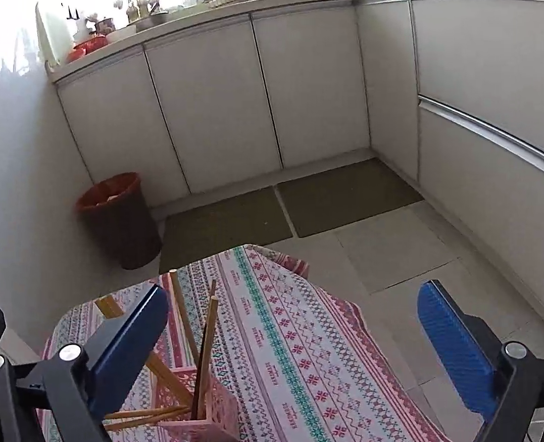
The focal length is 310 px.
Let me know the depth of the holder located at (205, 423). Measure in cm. 26.7 cm
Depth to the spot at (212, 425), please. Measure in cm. 27.4 cm
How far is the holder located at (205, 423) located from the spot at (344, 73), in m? 1.185 m
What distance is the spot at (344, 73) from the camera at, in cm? 109.0 cm
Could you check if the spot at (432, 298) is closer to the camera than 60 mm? Nope
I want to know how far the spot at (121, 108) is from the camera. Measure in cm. 101.7 cm
